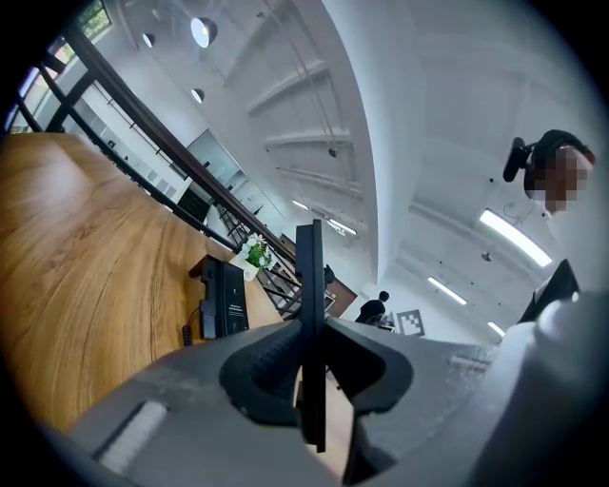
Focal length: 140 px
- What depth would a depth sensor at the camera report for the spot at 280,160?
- 4.58 m
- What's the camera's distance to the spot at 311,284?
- 0.10 m
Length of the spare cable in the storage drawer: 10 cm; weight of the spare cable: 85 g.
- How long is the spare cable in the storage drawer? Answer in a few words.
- 10 cm long
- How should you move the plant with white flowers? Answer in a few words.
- Hold its pot, keep it upright
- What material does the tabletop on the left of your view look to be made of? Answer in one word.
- Wood
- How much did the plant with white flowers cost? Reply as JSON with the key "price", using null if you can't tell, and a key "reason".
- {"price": null, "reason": "can't tell the price from a photo"}
